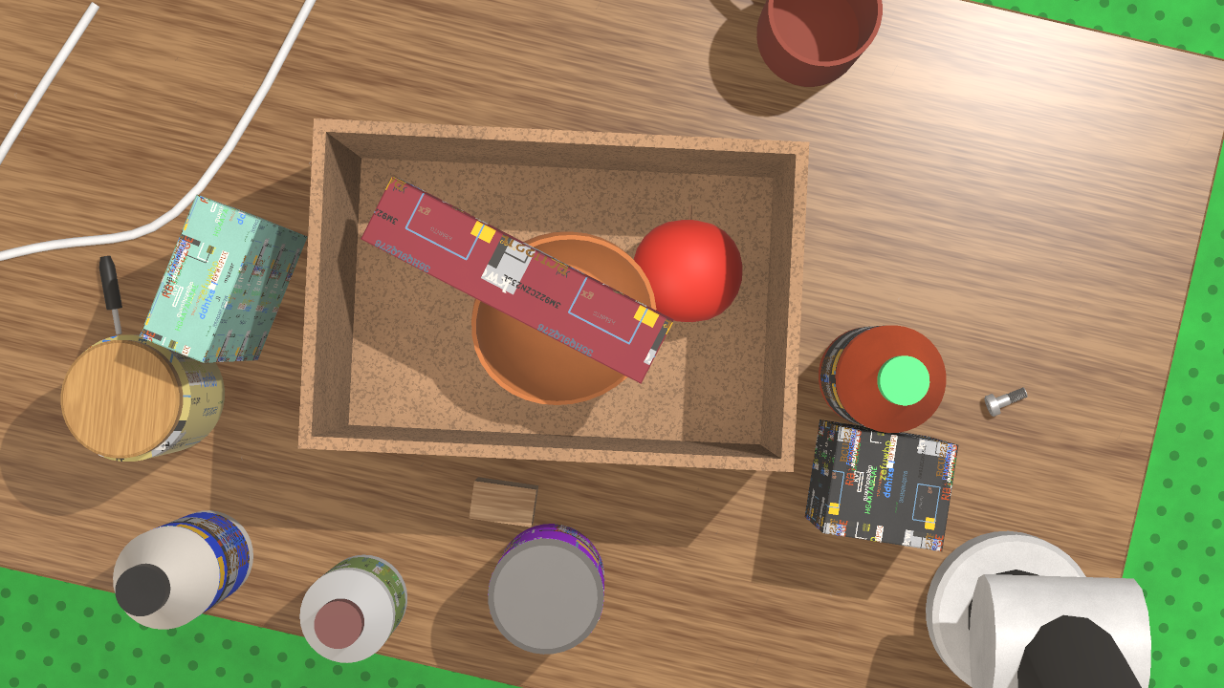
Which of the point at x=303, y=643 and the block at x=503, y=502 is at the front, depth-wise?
the block at x=503, y=502
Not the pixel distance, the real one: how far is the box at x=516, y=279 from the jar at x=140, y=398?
25 cm
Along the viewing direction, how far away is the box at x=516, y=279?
120 cm
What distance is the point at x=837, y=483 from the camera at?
123 cm
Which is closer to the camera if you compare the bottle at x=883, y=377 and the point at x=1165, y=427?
the bottle at x=883, y=377
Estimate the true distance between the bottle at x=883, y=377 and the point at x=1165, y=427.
109 cm
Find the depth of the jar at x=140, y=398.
121 cm
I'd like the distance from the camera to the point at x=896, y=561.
135 cm
